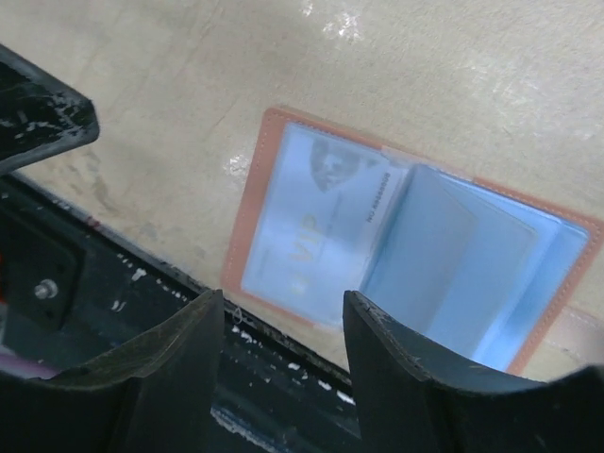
The depth gap between point (370, 338) and the farther point (188, 120) is 4.5 inches.
Point (502, 108) lies at a distance from point (188, 120) of about 5.9 inches.
Between point (502, 108) and point (38, 141), the nearer to the camera turns out to be point (38, 141).
Point (10, 117) sits 4.0 inches from the camera.
From the viewpoint of this photo, point (232, 392) is 10.1 inches away.
